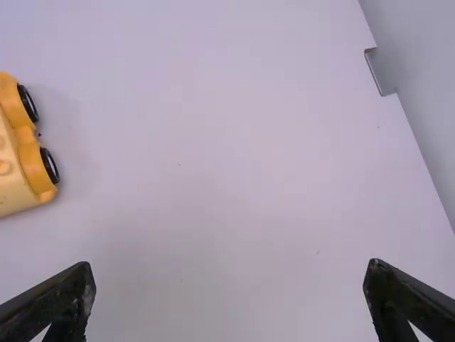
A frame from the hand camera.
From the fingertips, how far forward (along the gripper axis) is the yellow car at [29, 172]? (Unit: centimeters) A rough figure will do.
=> about 9 centimeters
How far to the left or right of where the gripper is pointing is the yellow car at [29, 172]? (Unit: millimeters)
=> left 127 millimeters
